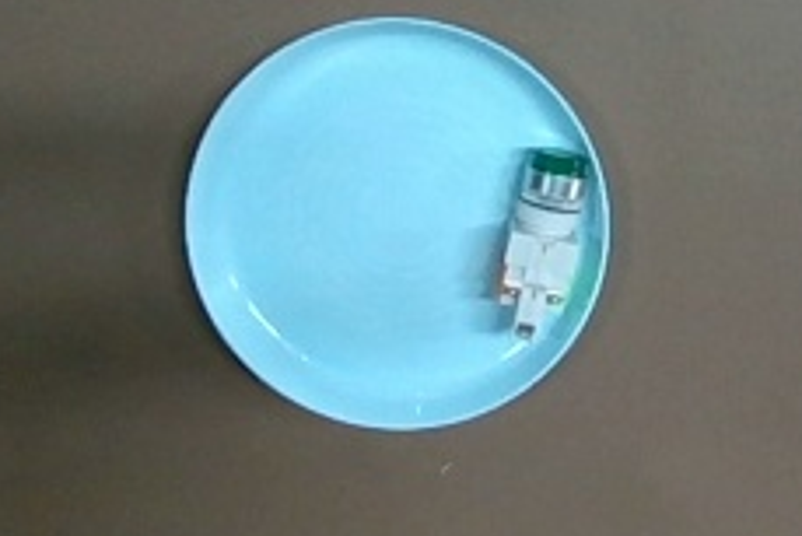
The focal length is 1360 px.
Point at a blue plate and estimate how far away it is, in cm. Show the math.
Pixel: (358, 159)
Opposite edges: (187, 224), (607, 224)
Size in the image = 607 − 187 = 420 px
True size ≈ 18.4 cm
Distance from the camera = focal length × true size ÷ size in the image = 1360 × 18.4 ÷ 420 = 59.6 cm
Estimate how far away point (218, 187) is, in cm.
59.5
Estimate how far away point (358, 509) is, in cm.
62.8
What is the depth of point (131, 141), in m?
0.600
